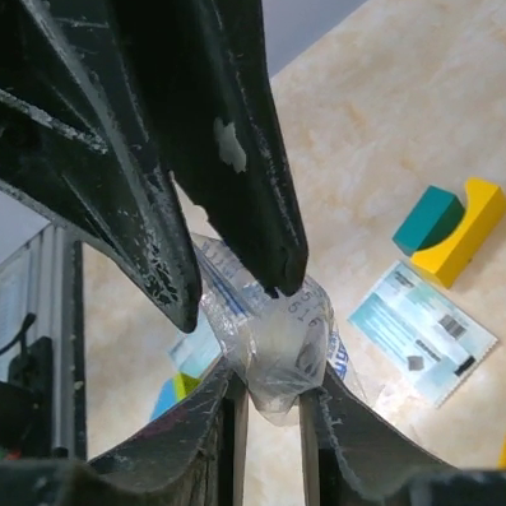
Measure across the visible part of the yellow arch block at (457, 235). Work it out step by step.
Real span ≈ 7.8 cm
Edge pixels: (426, 277), (495, 185)
Apparent span = √((495 - 426)² + (277 - 185)²) = 115 px
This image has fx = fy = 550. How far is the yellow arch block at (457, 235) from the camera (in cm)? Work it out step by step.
Distance = focal length · real span / apparent span = 550 · 7.8 / 115 = 37.3 cm
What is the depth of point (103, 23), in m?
0.10
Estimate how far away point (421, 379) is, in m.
0.37
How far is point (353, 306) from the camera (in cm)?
42.9
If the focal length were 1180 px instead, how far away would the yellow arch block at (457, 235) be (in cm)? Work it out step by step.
Distance = focal length · real span / apparent span = 1180 · 7.8 / 115 = 80.0 cm
